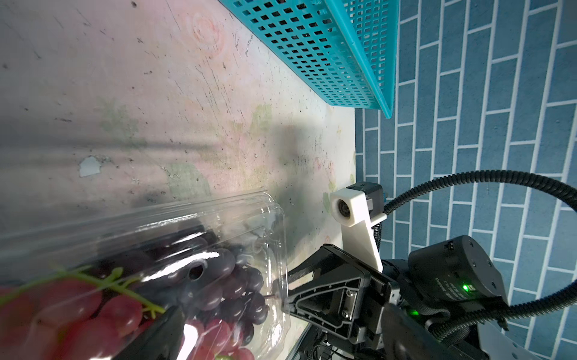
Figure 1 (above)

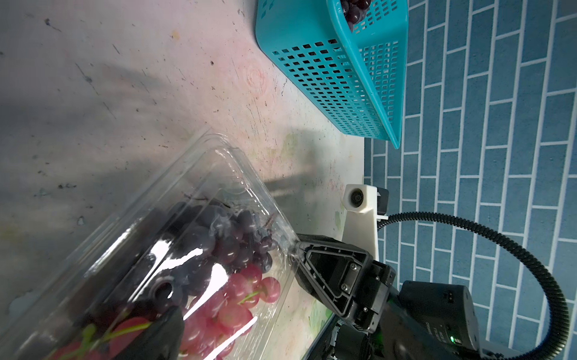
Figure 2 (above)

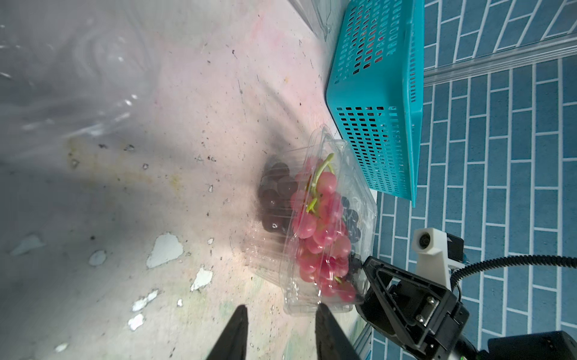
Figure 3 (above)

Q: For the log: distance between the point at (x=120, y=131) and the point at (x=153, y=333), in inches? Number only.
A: 4.3
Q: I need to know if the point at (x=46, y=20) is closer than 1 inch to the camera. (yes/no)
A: no
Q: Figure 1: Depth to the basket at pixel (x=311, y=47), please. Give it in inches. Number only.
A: 8.4
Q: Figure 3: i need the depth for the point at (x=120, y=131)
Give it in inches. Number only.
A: 4.0
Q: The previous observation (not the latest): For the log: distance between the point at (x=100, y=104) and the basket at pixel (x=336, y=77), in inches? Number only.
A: 8.5
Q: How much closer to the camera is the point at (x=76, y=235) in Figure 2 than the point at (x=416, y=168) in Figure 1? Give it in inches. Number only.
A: 16.2
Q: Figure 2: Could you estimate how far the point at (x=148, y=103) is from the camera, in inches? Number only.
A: 5.7
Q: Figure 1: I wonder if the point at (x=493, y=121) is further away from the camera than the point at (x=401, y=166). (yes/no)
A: no
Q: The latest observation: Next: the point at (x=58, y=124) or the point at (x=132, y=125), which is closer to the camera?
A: point at (x=58, y=124)
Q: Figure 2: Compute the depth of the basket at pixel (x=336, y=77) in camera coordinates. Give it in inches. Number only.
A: 9.1
